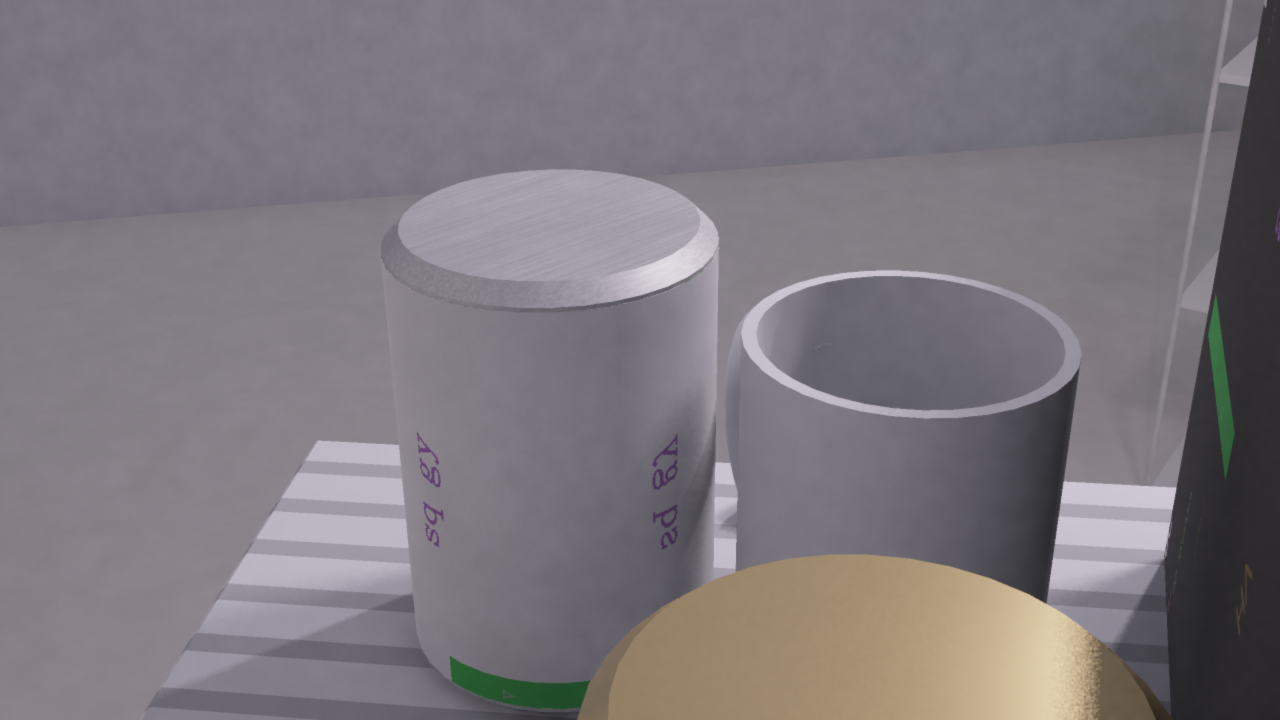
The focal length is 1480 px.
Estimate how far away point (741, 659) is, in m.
0.189
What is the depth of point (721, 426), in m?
2.328
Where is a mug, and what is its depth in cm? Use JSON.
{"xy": [902, 459], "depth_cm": 27.3}
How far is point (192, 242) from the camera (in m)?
3.027
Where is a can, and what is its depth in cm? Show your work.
Location: (551, 421)
Opposite edges: (399, 442), (715, 442)
Size in the image = 715 - 399 = 316 px
True size ≈ 7.1 cm
Distance from the camera = focal length × true size / size in the image = 1480 × 7.1 / 316 = 33.3 cm
